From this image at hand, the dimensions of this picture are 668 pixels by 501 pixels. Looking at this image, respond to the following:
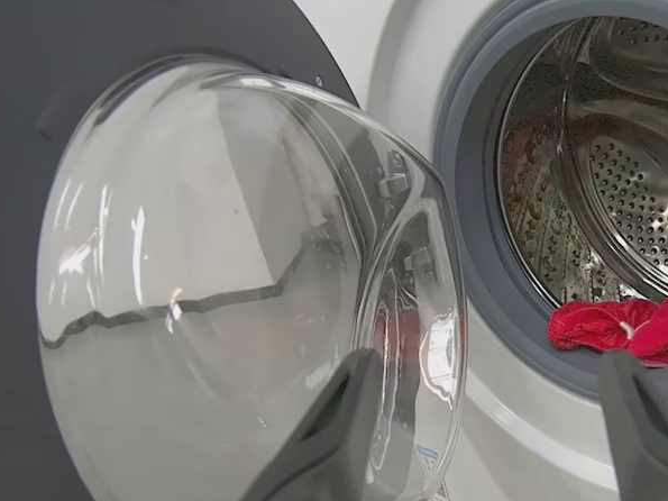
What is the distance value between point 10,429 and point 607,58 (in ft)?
2.153

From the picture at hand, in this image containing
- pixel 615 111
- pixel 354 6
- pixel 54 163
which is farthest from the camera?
pixel 615 111

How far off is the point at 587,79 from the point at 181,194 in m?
0.564

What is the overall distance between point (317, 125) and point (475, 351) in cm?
32.7

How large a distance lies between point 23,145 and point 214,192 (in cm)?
6.8

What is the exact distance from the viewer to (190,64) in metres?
0.275

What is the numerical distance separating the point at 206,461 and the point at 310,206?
125 mm

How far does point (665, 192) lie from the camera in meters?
0.639

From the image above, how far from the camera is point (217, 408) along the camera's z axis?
0.808 ft

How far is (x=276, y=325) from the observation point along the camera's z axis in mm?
265

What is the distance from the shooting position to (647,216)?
0.662 m

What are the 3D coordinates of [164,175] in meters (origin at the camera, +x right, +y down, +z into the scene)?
(-0.066, -0.030, 0.243)

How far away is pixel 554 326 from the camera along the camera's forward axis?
475 mm

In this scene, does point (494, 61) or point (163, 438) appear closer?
point (163, 438)

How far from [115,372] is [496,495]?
0.481 meters

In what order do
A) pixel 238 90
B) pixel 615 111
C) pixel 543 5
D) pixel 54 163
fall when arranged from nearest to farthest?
pixel 54 163 → pixel 238 90 → pixel 543 5 → pixel 615 111

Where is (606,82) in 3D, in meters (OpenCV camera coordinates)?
(0.327, -0.208, 0.616)

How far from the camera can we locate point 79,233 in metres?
0.223

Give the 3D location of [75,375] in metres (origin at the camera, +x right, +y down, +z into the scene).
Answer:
(-0.090, 0.045, 0.218)

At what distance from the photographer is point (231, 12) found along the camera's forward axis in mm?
310

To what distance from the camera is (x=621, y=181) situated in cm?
67.0

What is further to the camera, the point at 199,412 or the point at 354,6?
the point at 354,6

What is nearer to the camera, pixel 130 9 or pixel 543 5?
pixel 130 9
